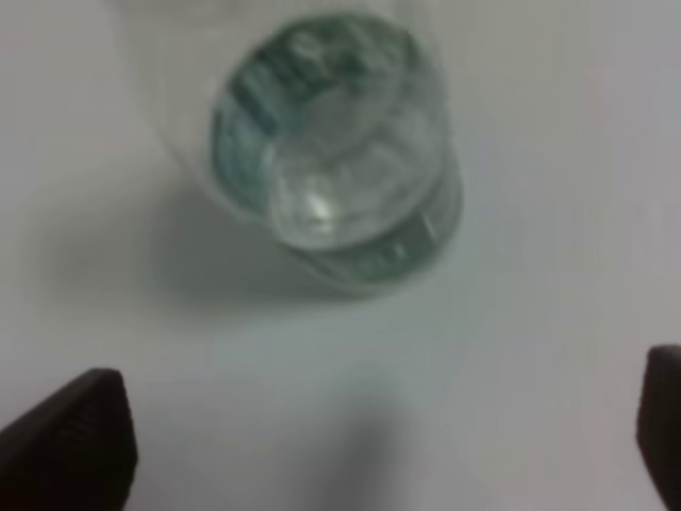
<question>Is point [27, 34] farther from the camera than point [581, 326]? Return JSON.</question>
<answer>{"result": true}</answer>
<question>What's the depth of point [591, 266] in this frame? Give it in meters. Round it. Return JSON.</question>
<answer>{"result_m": 0.18}</answer>
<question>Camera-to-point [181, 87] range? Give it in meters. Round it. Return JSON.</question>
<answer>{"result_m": 0.23}</answer>
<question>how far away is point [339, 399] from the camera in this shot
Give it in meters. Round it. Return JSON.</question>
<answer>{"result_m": 0.19}</answer>
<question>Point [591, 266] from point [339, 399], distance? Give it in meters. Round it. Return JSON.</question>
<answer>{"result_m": 0.08}</answer>
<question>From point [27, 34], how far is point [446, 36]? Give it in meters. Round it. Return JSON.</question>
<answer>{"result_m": 0.16}</answer>
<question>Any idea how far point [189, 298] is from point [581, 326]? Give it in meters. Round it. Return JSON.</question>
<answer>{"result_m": 0.12}</answer>
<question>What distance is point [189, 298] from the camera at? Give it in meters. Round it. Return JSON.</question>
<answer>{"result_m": 0.21}</answer>
